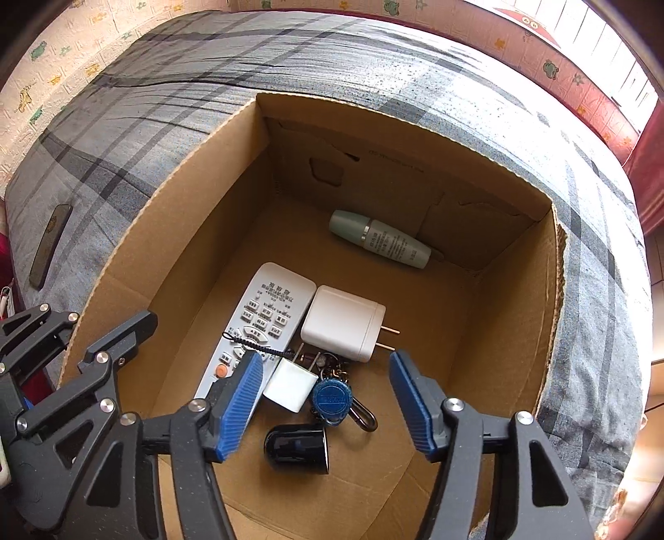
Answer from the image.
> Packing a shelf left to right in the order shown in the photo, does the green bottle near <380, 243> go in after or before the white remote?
after
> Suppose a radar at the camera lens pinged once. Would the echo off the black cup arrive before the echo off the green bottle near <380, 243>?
yes
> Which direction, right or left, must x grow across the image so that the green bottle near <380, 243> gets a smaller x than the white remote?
left
